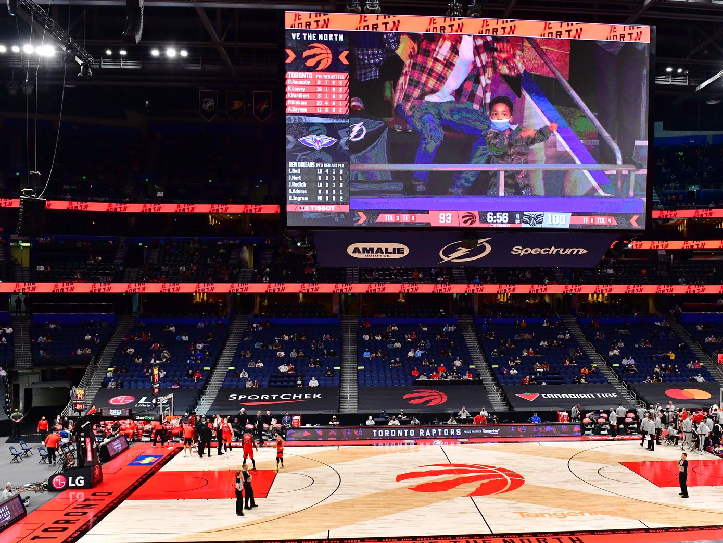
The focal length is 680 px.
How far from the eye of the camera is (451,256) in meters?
15.4

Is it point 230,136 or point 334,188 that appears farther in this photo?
point 230,136

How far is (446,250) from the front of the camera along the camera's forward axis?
15.4 metres

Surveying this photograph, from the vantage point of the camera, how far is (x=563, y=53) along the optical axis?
15.4m

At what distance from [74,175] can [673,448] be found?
39.5m

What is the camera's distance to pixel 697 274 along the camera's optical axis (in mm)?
43950

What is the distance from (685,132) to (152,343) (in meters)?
39.7

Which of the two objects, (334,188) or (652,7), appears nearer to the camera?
(334,188)

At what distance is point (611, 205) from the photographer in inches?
592

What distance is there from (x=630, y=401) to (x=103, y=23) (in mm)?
32294

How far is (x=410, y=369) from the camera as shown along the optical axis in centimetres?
3803

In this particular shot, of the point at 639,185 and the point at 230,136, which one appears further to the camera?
the point at 230,136

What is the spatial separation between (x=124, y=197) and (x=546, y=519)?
35413mm

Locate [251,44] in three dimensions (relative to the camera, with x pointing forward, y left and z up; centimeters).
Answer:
(3099, 489, 1015)

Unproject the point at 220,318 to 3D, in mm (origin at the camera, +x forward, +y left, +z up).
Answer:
(44082, 8834, -2984)

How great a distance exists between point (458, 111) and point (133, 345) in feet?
100

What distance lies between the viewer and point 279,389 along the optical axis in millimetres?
35679

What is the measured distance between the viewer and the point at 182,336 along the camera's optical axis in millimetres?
41655

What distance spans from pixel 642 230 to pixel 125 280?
3214 centimetres

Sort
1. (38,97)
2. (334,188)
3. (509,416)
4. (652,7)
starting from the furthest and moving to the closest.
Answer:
(38,97)
(509,416)
(652,7)
(334,188)

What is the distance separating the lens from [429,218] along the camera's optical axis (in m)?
14.9

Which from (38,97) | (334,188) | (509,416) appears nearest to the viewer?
(334,188)

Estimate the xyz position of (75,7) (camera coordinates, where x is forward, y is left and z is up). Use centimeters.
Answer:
(3182, 1281, 1186)
